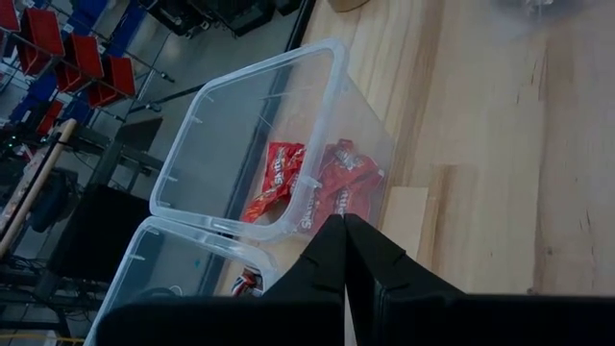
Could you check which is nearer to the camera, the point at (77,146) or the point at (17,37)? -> the point at (77,146)
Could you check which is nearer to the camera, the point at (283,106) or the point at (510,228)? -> the point at (510,228)
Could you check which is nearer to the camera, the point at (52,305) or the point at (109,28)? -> the point at (52,305)
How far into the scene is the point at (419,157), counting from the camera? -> 0.34 m
